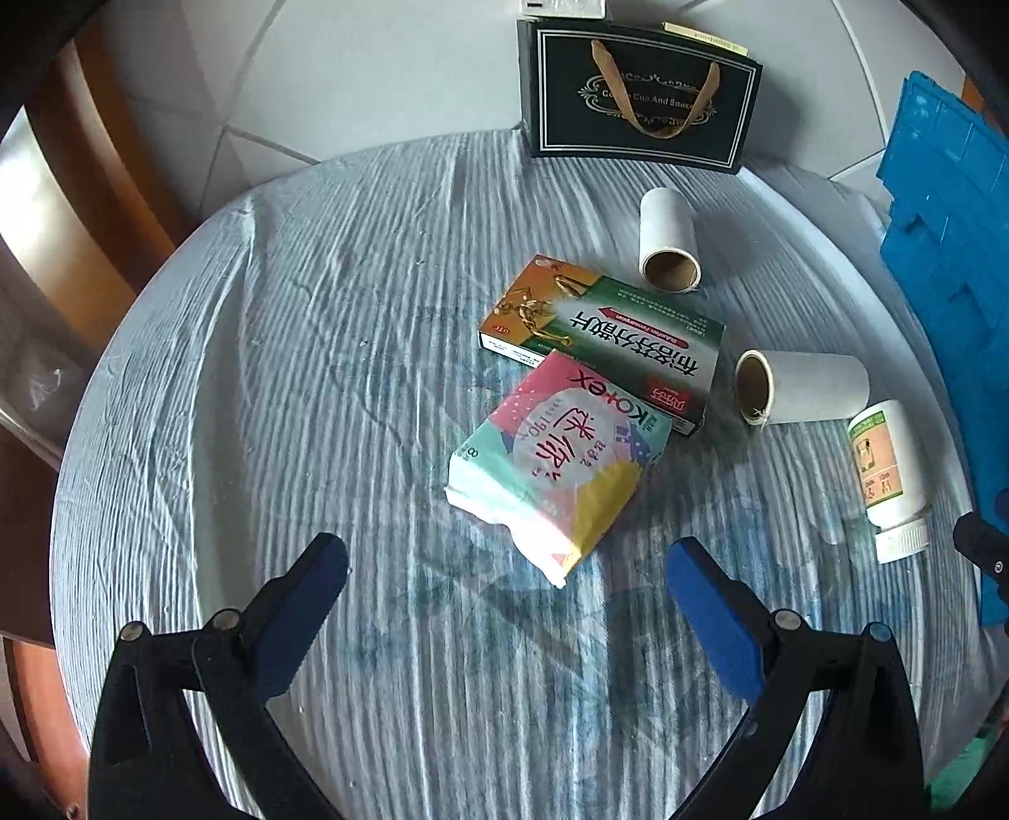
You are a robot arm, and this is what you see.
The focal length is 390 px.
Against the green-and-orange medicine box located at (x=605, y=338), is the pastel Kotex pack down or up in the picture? down
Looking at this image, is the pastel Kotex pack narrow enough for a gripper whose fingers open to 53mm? no
